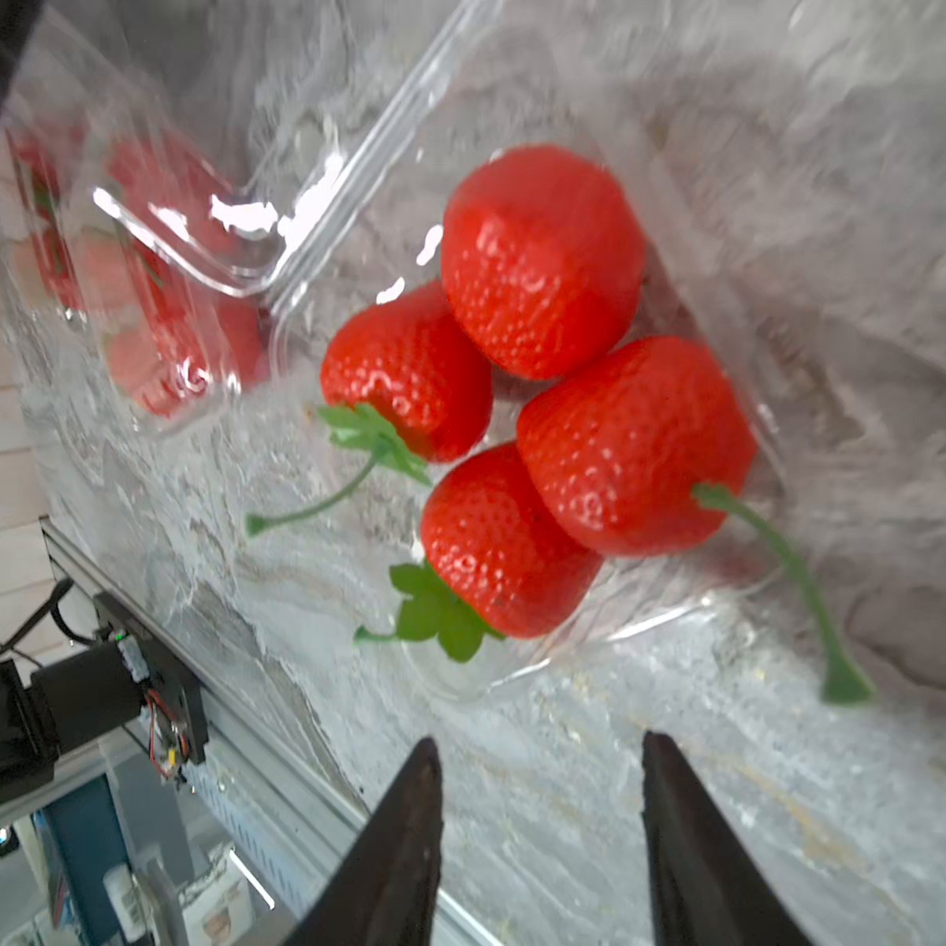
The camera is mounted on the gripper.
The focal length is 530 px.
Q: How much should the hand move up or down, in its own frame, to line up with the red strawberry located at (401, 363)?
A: 0.056 m up.
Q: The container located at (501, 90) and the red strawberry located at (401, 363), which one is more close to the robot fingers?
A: The red strawberry.
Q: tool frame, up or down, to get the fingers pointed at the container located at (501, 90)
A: Up.
